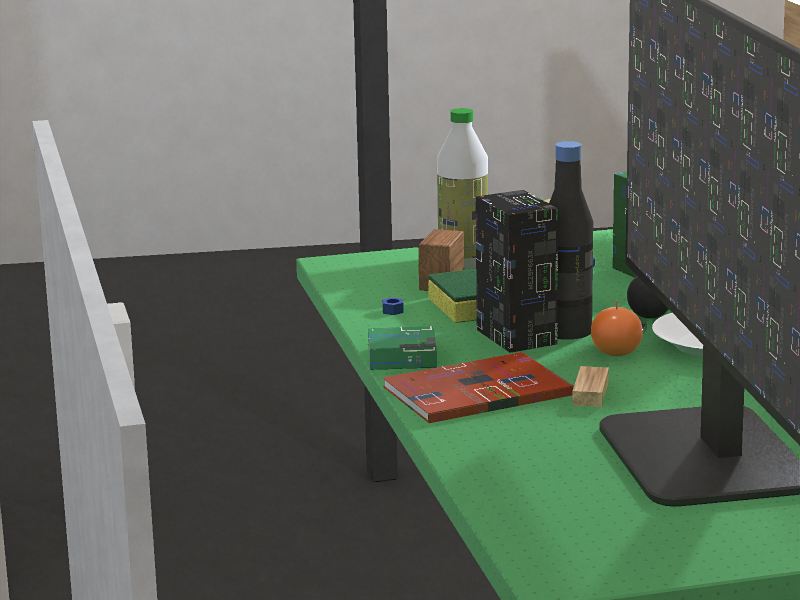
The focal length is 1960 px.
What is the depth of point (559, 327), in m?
2.329
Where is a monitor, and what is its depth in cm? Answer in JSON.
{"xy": [715, 246], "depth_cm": 189.1}
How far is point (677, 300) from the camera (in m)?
2.025
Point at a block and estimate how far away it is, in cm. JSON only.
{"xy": [590, 386], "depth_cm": 213.9}
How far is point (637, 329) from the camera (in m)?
2.253
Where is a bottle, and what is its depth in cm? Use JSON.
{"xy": [573, 245], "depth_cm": 229.4}
